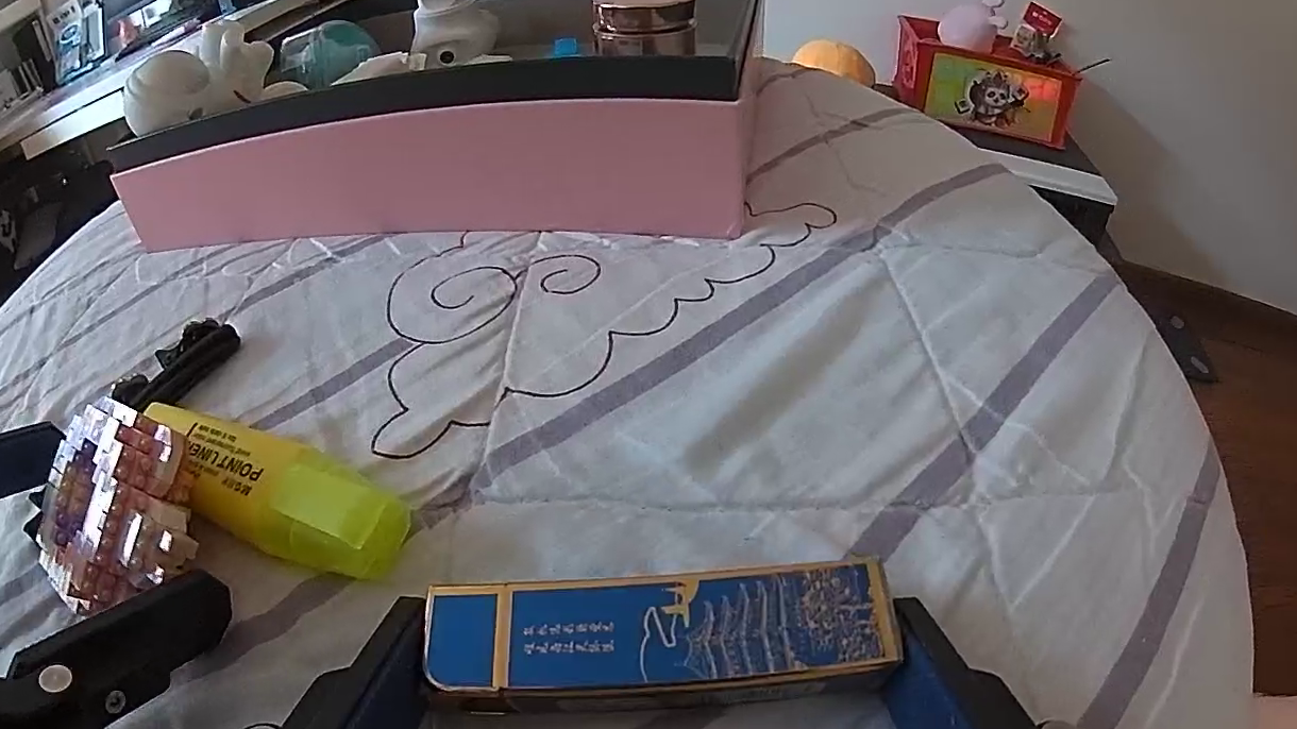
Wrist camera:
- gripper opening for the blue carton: 21mm
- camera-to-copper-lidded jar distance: 235mm
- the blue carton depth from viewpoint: 101mm
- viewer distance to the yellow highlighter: 124mm
